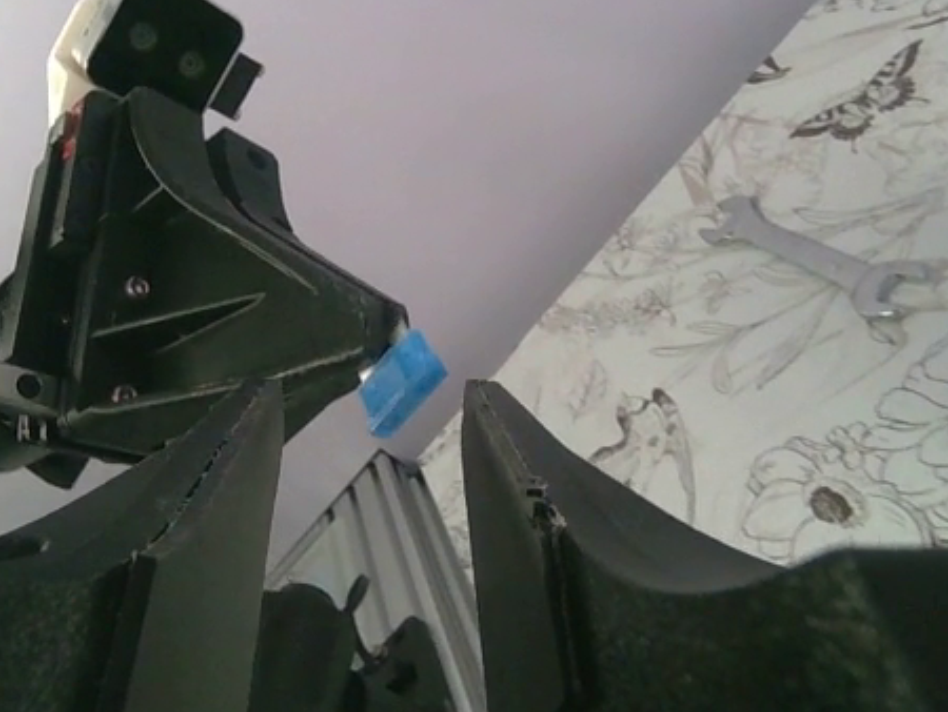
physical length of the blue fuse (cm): 1.8
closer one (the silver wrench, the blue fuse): blue fuse
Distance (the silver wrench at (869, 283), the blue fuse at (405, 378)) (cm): 37.5
